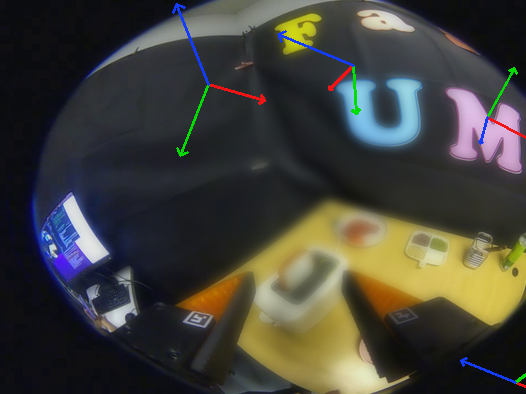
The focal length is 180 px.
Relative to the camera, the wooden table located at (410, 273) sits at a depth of 0.35 m.
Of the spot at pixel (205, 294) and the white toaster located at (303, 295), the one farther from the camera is the white toaster located at (303, 295).
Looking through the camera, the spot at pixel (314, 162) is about 0.86 m away.
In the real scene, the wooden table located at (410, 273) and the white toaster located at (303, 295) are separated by 0.36 m, point to point.
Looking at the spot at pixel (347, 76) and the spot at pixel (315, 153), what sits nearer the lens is the spot at pixel (347, 76).
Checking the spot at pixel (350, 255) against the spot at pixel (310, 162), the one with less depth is the spot at pixel (350, 255).
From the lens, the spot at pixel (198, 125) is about 0.75 m away.
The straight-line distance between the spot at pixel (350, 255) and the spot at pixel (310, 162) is 0.57 m.
